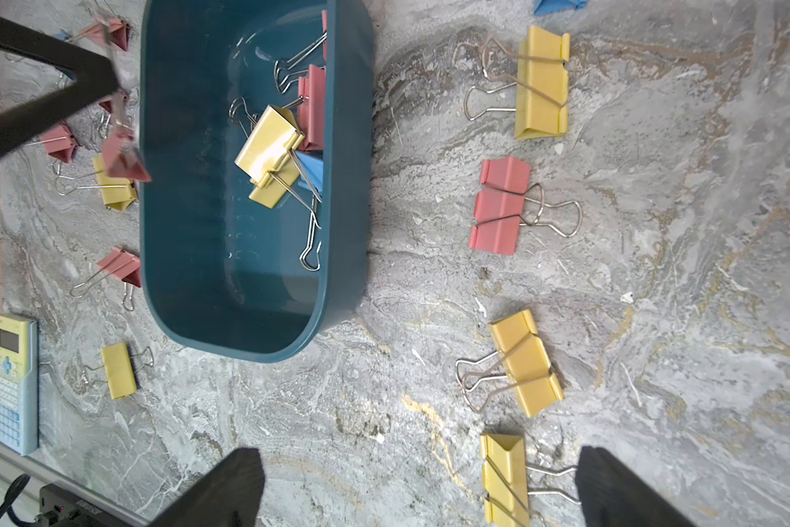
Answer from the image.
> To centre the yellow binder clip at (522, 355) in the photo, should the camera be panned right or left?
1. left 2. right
2. right
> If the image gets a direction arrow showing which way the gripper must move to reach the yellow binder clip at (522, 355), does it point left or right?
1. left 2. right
2. right
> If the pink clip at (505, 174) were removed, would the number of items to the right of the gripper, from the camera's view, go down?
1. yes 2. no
1. yes
